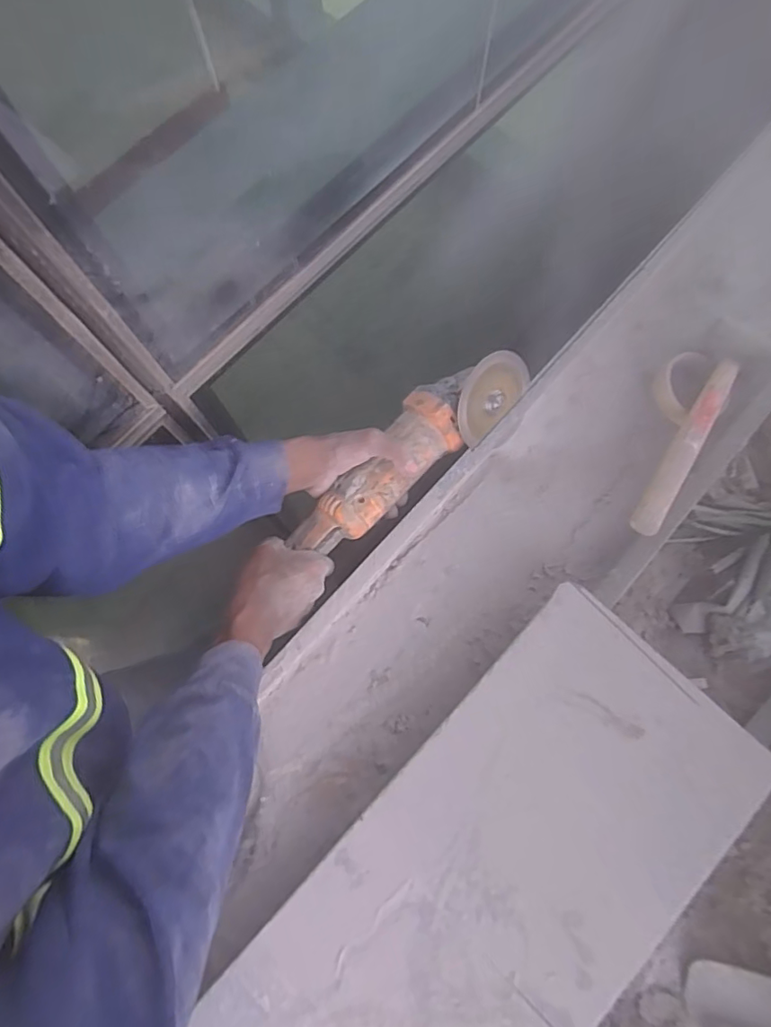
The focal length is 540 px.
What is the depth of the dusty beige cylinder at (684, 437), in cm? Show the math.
Edges: (728, 359), (639, 534)
True size ≈ 21.1 cm
Apparent size = √((728 - 639)² + (534 - 359)²) = 196 px
Depth = focal length × true size / apparent size = 540 × 21.1 / 196 = 58.1 cm
